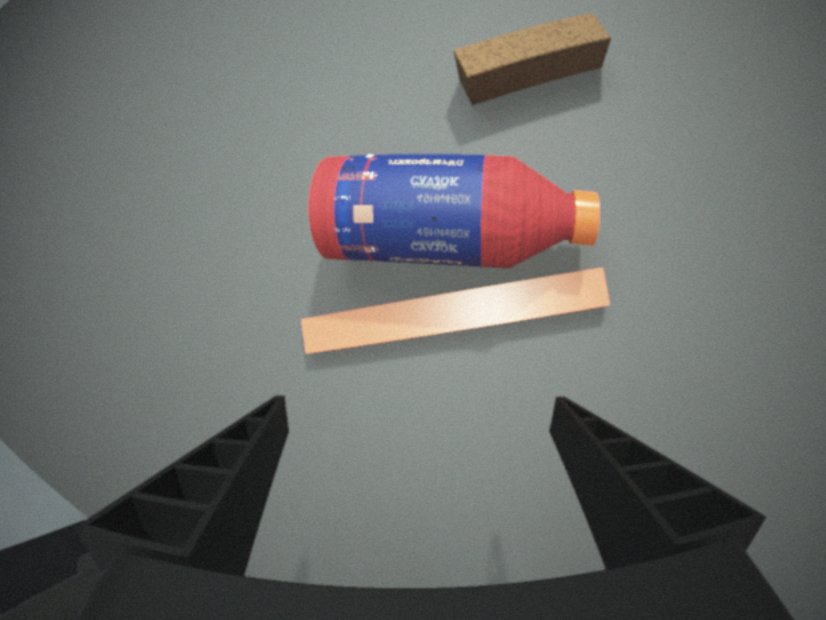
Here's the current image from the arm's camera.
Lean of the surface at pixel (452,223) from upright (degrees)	61
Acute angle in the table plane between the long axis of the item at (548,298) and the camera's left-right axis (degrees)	9
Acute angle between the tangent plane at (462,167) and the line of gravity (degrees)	61
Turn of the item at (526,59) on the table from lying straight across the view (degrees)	18
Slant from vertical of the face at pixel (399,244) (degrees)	35
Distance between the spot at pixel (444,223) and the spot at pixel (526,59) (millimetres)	127
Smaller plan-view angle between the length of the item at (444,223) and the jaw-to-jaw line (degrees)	4
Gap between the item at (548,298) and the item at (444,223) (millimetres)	10
